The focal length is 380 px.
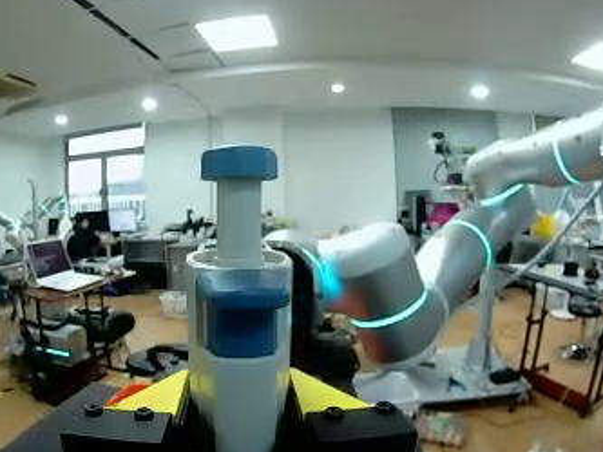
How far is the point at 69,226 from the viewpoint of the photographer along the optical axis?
282.4 centimetres

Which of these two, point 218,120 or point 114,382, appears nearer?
point 114,382

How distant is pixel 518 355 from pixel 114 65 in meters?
4.458

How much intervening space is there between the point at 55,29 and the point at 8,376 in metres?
2.661

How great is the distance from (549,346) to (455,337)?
0.903 m

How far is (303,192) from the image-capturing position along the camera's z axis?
5368 mm

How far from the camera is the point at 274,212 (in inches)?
211.30

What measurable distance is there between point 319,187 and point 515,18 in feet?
11.410

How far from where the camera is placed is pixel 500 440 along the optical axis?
1.552 meters

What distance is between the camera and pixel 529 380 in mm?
2085

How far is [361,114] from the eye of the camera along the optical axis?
17.473ft

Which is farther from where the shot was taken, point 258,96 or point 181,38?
point 258,96

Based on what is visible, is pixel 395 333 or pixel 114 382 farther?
pixel 114 382

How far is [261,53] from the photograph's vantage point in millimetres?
3478

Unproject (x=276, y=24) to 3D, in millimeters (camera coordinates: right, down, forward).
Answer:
(-154, -1660, 2855)

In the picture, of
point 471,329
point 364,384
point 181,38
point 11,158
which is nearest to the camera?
point 364,384

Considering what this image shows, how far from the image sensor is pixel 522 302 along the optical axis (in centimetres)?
401.5

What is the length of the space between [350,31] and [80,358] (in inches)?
134.21

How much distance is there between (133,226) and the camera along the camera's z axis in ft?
17.792

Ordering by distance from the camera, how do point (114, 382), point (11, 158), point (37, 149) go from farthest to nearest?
point (37, 149)
point (11, 158)
point (114, 382)

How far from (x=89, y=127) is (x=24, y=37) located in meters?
3.212

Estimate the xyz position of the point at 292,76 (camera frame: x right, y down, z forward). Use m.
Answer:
(-0.058, -1.602, 3.924)

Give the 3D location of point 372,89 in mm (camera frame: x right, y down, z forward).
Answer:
(907, -1659, 4470)
